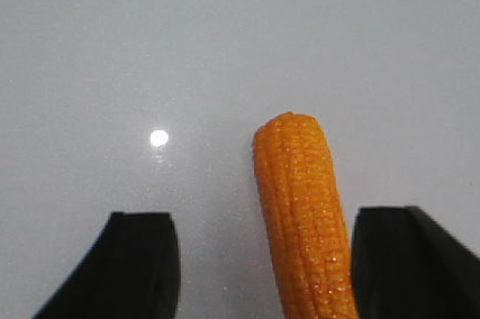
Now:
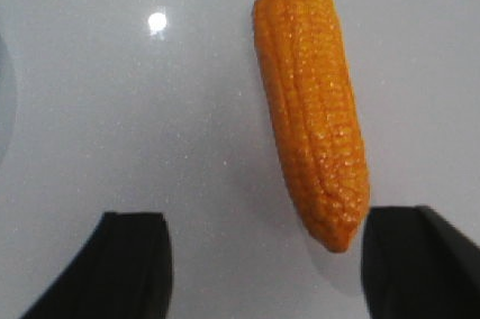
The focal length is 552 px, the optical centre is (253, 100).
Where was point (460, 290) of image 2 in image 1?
on the gripper
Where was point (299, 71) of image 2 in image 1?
[294, 199]
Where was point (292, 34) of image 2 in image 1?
[288, 164]
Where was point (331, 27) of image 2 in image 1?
[323, 158]
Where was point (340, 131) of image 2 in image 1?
[332, 257]
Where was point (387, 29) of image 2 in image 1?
[376, 159]
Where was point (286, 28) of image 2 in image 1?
[282, 159]
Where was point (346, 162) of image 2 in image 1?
[339, 287]
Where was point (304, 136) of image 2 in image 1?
[299, 262]
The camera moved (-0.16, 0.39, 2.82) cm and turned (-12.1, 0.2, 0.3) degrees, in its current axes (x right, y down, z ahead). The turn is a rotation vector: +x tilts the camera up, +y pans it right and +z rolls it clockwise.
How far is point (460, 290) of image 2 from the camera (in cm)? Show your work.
Match in image 1: it moves with the camera, so can't triangulate
Estimated depth ≈ 8.4 cm
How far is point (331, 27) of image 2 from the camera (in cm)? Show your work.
Match in image 1: (323, 158)
Lens distortion: small
Corrected for the turn = (323, 158) rotated by (12.1, -0.2, -0.3) degrees = (321, 41)
Shift in y = 41 − 27 = 14 px
Pixels from centre = 41 − 100 = -59 px
Depth = (focal length × move down − pixels from centre × move ahead) / shift = (552 × 0.39 − (-59) × 2.82) / 14 = (215.28 − (-166.38)) / 14 = 381.66 / 14 = 27.3 cm
